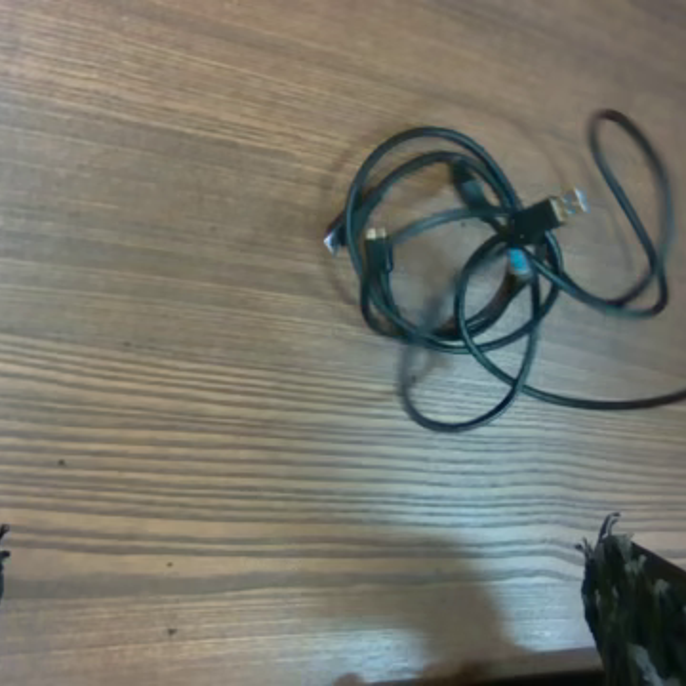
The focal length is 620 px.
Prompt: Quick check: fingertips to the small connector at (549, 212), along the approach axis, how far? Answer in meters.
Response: about 0.323m

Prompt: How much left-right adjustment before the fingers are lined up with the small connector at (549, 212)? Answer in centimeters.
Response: right: 15.9cm

